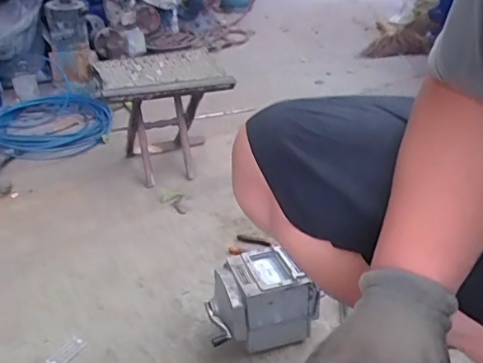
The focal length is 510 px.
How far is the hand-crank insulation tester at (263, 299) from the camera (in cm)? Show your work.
Edge pixels: (204, 304), (319, 304)
True size ~ 18.9 cm
Size in the image = 319 - 204 = 115 px
Distance = focal length * true size / size in the image = 510 * 18.9 / 115 = 83.8 cm
